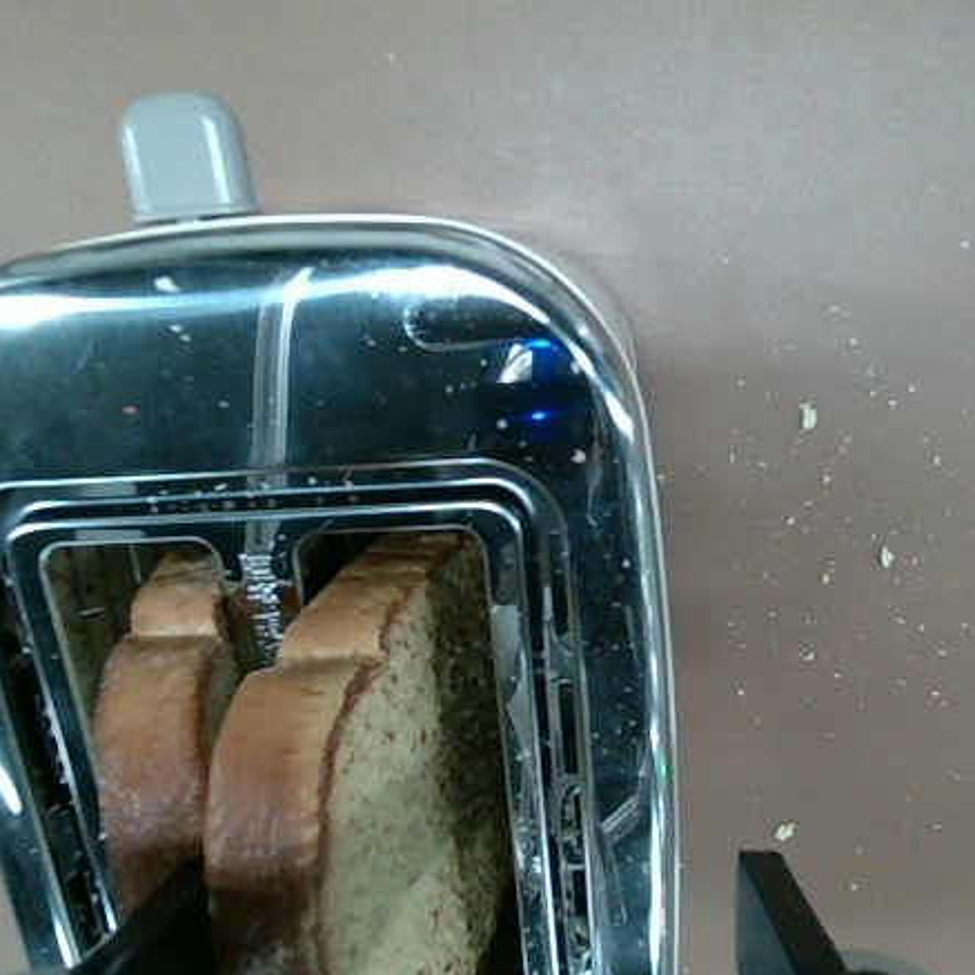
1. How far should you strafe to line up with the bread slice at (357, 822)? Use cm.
Left 2.0 cm
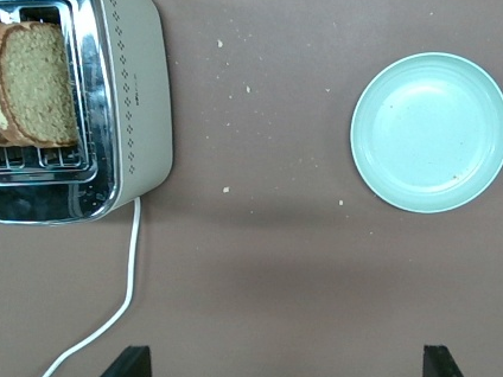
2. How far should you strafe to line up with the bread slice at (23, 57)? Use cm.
Left 23.3 cm
